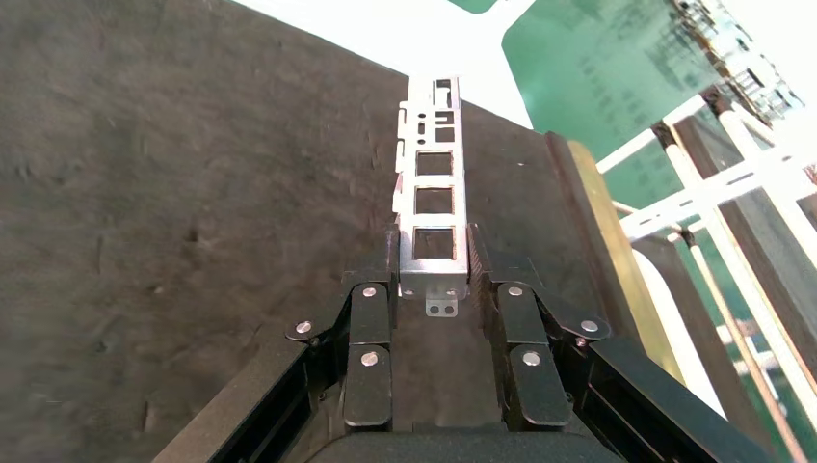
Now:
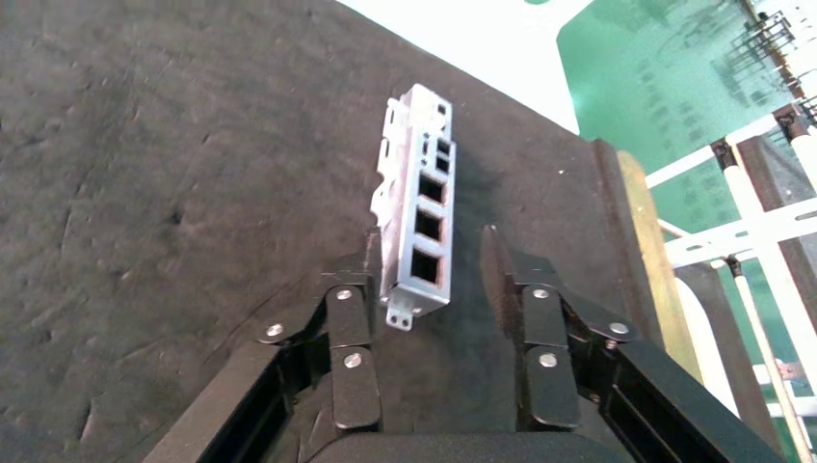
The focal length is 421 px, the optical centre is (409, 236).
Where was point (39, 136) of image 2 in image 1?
[65, 177]
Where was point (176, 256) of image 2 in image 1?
[199, 268]
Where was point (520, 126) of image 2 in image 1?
[479, 127]
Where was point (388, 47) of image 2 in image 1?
[354, 67]
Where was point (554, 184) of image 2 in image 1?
[515, 176]
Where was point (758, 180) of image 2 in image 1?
[696, 155]
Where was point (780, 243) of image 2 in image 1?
[720, 207]
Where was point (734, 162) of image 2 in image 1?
[673, 141]
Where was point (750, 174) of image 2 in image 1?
[688, 150]
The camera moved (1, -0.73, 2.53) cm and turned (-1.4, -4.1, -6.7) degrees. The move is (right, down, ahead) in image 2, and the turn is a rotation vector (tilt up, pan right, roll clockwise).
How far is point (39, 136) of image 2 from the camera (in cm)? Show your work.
Same point in image 1: (65, 177)
Lens distortion: small
Corrected for the turn = (65, 177) rotated by (1.4, 4.1, 6.7) degrees = (120, 134)
Parallax in x = 120 - 39 = 81 px
Pixels from centre = 120 - 409 = -289 px
Depth = (focal length × move right - pixels from centre × move ahead) / parallax = (421 × 1 - (-289) × 2.53) / 81 = (421 - (-731.17)) / 81 = 1152.17 / 81 = 14.2 cm
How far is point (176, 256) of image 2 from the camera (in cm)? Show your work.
Same point in image 1: (199, 268)
Lens distortion: small
Corrected for the turn = (199, 268) rotated by (1.4, 4.1, 6.7) degrees = (234, 235)
Parallax in x = 234 - 176 = 58 px
Pixels from centre = 234 - 409 = -175 px
Depth = (focal length × move right - pixels from centre × move ahead) / parallax = (421 × 1 - (-175) × 2.53) / 58 = (421 - (-442.75)) / 58 = 863.75 / 58 = 14.9 cm
